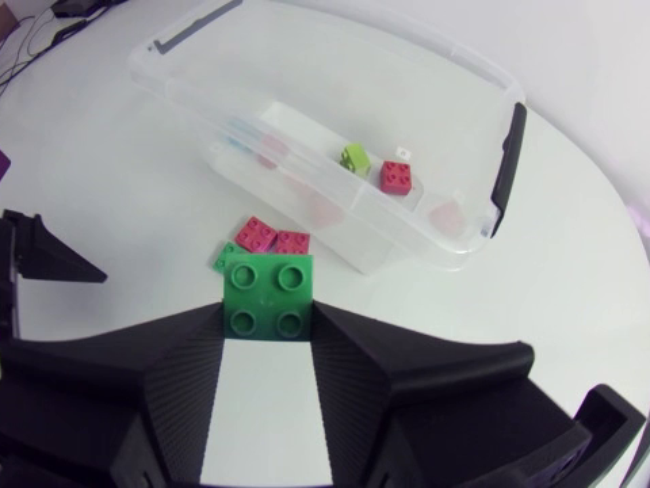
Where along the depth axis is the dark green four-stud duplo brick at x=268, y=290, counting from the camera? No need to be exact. ~10 centimetres
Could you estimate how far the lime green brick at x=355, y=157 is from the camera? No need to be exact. ~32 centimetres
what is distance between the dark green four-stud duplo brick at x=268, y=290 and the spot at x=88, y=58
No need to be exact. ~68 centimetres
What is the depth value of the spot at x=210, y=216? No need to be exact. ~32 centimetres
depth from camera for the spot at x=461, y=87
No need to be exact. ~23 centimetres
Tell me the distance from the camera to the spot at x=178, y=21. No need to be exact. ~19 centimetres
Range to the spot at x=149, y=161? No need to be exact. ~34 centimetres
